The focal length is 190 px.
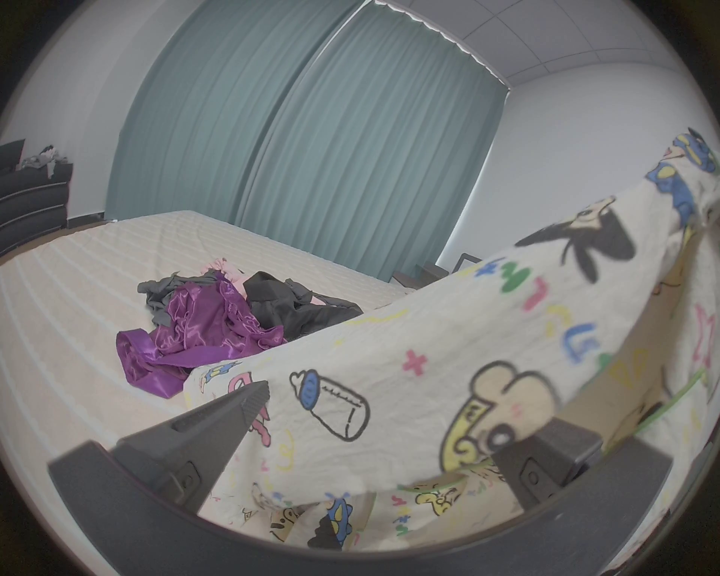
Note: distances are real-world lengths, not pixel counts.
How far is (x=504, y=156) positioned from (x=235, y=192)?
7.399 ft

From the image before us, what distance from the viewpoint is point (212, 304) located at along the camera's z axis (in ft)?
0.948

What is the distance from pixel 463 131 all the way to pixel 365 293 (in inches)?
69.25

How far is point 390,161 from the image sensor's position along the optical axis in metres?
1.363

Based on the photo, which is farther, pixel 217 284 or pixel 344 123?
pixel 344 123

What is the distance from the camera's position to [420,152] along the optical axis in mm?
1368

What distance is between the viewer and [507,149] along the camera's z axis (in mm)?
1213

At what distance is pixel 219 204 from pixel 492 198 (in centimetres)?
219.7

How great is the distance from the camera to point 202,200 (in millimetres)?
1206

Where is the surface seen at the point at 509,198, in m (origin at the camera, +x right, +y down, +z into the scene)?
(1.143, -0.682, 1.168)

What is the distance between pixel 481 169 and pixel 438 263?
1.030 metres

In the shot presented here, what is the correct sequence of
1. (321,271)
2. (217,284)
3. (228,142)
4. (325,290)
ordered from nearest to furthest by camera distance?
(217,284) → (325,290) → (321,271) → (228,142)

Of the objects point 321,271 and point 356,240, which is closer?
point 321,271

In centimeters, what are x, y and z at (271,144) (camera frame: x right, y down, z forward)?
(-63.5, -103.5, 113.4)

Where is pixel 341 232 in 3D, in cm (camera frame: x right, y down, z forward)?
(-14.8, -44.4, 152.4)

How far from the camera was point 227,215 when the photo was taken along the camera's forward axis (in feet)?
4.238

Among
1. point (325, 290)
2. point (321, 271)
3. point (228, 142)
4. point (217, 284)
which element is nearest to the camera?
point (217, 284)

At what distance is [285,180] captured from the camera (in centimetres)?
128.0

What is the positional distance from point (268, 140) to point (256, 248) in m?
0.917

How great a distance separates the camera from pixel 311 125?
1149 mm

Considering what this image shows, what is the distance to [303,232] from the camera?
4.806 feet

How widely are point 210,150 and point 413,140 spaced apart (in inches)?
63.70

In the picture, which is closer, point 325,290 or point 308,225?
point 325,290
